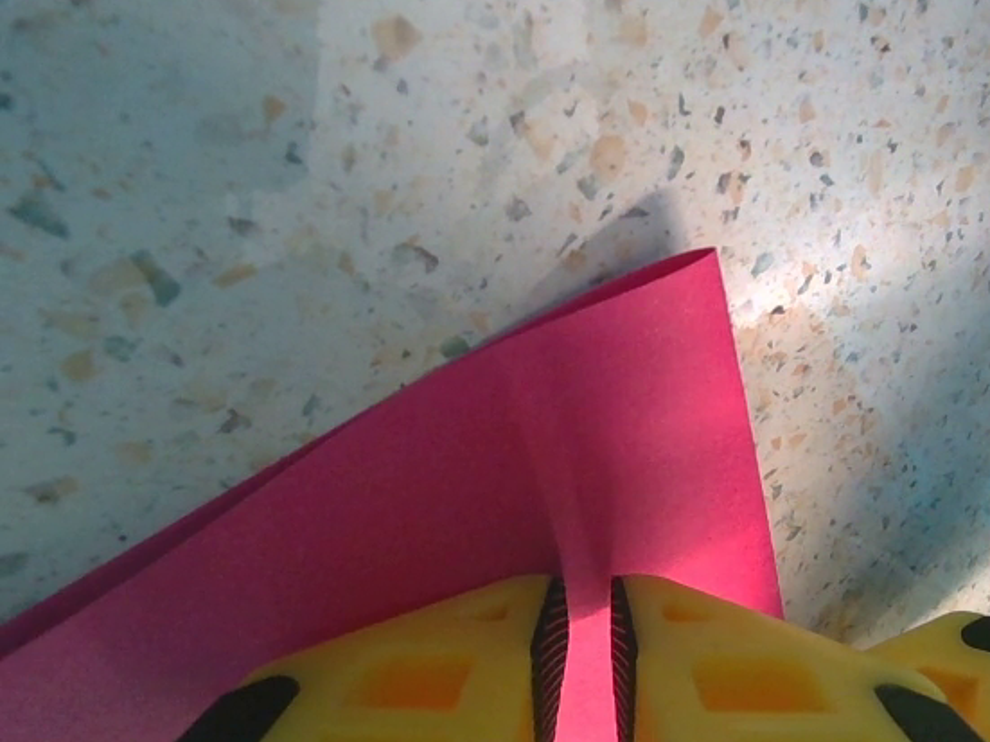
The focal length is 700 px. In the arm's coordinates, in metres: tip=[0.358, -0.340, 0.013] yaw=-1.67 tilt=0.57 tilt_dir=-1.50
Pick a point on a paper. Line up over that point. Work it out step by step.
Paper: pixel (581, 450)
Going straight down, the gripper lands at: (584, 606)
Error right in the picture ≈ -0.001 m
Error up in the picture ≈ 0.024 m
Picture right, in the arm's axes = (cos(yaw), sin(yaw)) = (cos(-1.67), sin(-1.67)) = (-0.099, -0.995)
Picture up, in the arm's axes = (-sin(yaw), cos(yaw)) = (0.995, -0.099)
Move = error right · picture right + error up · picture up = -0.001 · (-0.099, -0.995) + 0.024 · (0.995, -0.099) = (0.024, -0.001) m
Goal = tip + move = (0.358, -0.340) + (0.024, -0.001) = (0.382, -0.341) m
Length of the move = √(0.024² + (-0.001)²) = 0.024 m
Already lined up (within 0.02 m)? 0.024 ≥ 0.02, so no
